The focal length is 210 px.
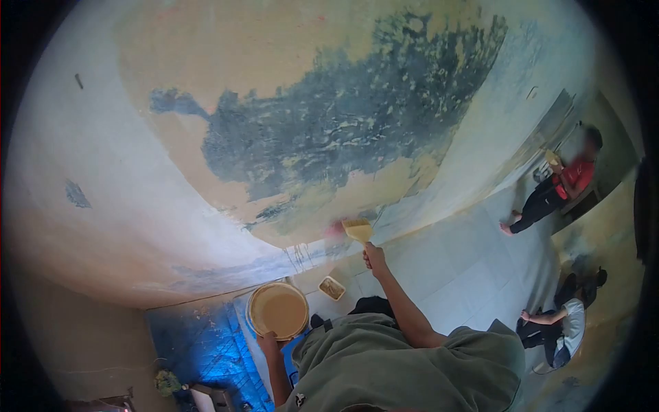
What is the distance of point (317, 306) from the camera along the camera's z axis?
1326 mm

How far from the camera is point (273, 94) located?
0.300 meters

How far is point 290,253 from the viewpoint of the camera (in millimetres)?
1020

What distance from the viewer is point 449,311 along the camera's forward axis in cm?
132.2

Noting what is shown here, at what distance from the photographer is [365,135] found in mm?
469

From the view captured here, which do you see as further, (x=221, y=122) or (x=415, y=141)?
(x=415, y=141)

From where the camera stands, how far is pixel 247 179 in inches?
18.26

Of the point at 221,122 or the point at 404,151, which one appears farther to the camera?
the point at 404,151

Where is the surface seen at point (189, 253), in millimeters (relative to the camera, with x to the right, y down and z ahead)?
(-519, 162, 667)

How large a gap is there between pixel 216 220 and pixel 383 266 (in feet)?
1.641

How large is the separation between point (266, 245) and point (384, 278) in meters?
0.498

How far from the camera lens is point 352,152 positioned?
51.0 cm

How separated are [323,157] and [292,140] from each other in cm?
10.4

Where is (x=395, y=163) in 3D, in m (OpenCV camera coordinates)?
(0.214, -0.147, 0.624)

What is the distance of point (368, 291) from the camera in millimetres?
1360

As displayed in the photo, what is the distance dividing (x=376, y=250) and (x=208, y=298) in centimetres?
137.4

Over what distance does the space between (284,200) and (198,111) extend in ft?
1.191

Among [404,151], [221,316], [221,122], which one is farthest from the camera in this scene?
[221,316]

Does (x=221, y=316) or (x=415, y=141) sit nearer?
(x=415, y=141)

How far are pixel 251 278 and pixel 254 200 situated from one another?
0.807 meters

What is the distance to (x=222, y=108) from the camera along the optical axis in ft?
0.940

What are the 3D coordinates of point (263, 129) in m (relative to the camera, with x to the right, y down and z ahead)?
(-0.117, -0.151, 0.359)

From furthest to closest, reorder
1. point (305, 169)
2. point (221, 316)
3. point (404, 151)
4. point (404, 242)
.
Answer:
point (404, 242)
point (221, 316)
point (404, 151)
point (305, 169)
